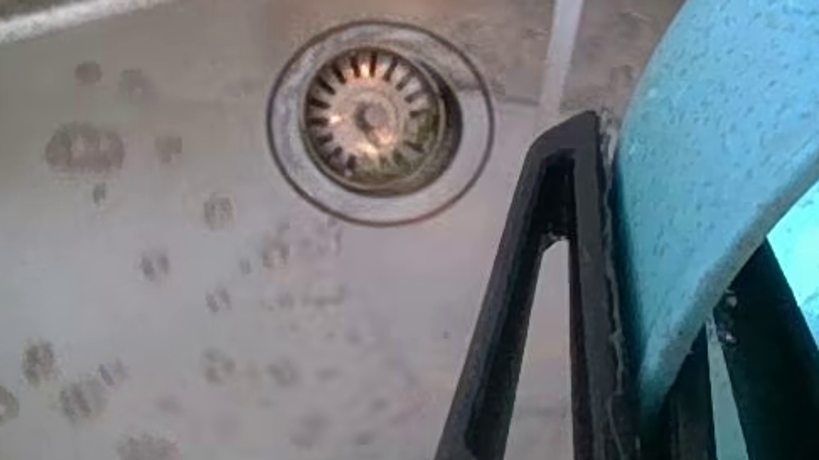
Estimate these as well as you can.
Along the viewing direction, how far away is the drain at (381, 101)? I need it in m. approx. 0.610 meters
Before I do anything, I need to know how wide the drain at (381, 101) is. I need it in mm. approx. 122 millimeters
